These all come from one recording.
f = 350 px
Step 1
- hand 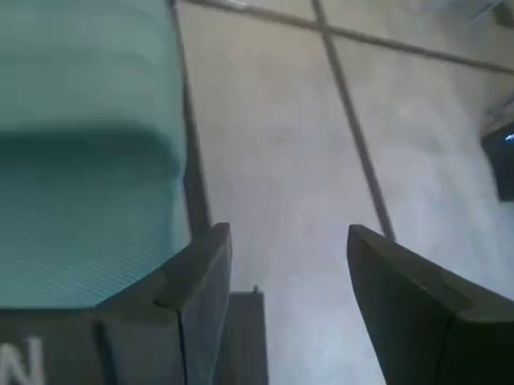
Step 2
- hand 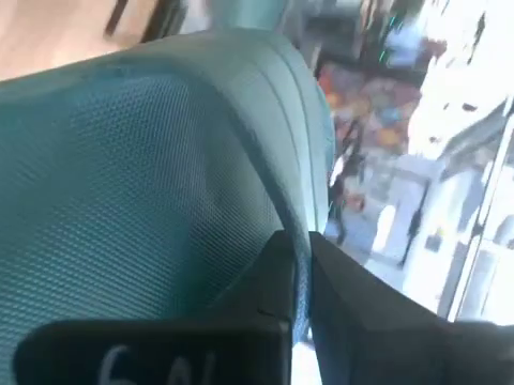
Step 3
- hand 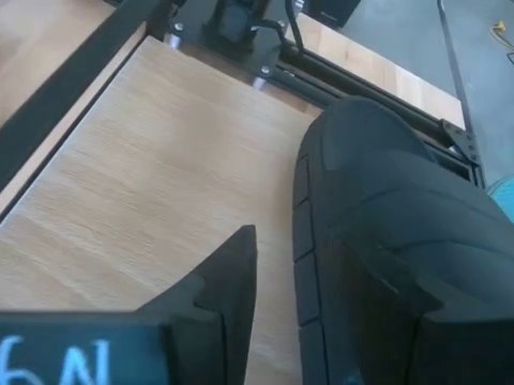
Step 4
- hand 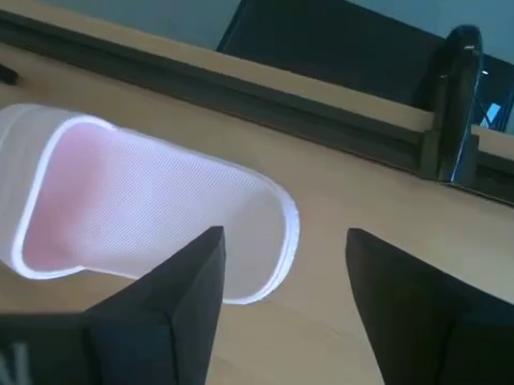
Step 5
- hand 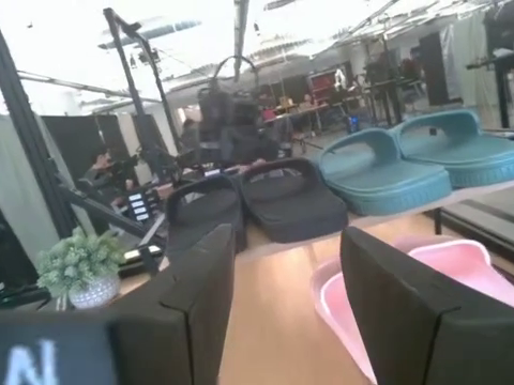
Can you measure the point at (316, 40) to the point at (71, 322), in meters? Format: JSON {"estimate_m": 4.56}
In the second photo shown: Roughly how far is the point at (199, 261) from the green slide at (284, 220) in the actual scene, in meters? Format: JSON {"estimate_m": 0.03}
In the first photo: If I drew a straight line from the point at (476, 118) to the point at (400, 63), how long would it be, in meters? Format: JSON {"estimate_m": 0.73}
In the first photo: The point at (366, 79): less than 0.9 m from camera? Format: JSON {"estimate": false}
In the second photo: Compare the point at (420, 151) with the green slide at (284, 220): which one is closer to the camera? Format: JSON {"estimate": "green slide at (284, 220)"}
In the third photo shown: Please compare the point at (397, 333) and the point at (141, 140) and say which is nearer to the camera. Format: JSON {"estimate": "point at (397, 333)"}
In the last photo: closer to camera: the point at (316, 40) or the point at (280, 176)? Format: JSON {"estimate": "point at (280, 176)"}
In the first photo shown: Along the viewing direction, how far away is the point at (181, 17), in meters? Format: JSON {"estimate_m": 1.60}
